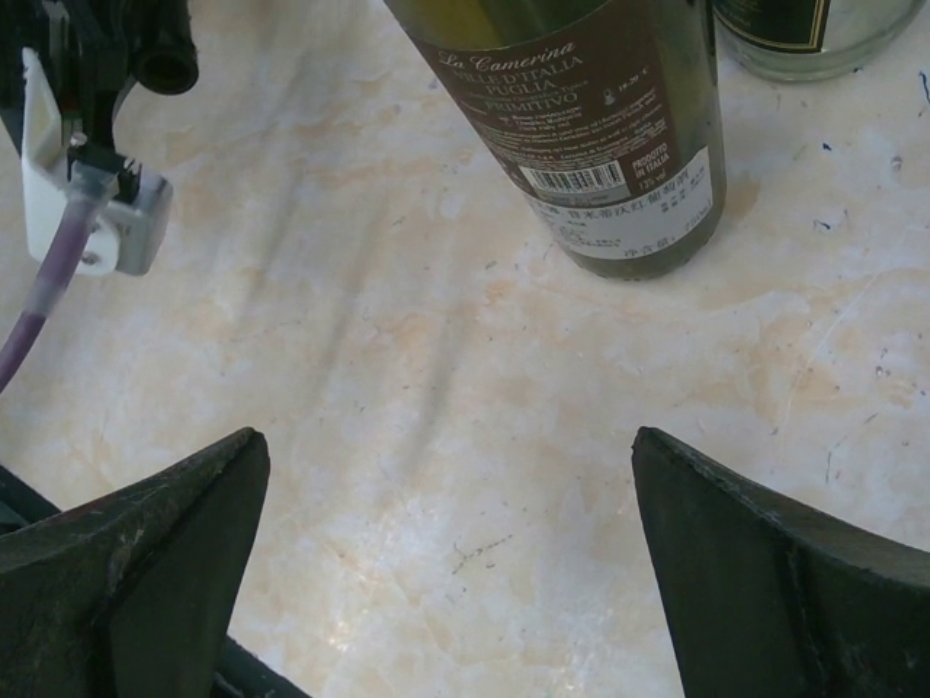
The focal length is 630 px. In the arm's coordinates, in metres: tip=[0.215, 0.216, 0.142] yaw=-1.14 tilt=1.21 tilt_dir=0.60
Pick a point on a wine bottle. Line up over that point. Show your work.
Wine bottle: at (580, 79)
Going straight down, the gripper lands at: (581, 488)
Error right in the image ≈ 0.040 m
Error up in the image ≈ 0.075 m
Image right, in the arm's axes = (cos(yaw), sin(yaw)) = (cos(-1.14), sin(-1.14)) = (0.418, -0.909)
Image up, in the arm's axes = (-sin(yaw), cos(yaw)) = (0.909, 0.418)
Move = error right × image right + error up × image up = 0.040 × (0.418, -0.909) + 0.075 × (0.909, 0.418) = (0.085, -0.005) m
Goal = tip + move = (0.215, 0.216) + (0.085, -0.005) = (0.300, 0.211) m
Length of the move = √(0.085² + (-0.005)²) = 0.085 m
Lined up before moving (within 0.02 m)? 0.085 ≥ 0.02, so no
